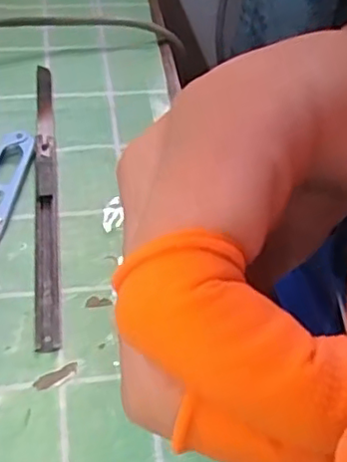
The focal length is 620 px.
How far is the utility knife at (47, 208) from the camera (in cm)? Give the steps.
Edge pixels: (48, 69), (48, 353)
Physical size parallel to the image plane: about 15.6 cm
Size in the image = 353 - 69 = 284 px
Depth = focal length * physical size / size in the image = 620 * 15.6 / 284 = 34.1 cm
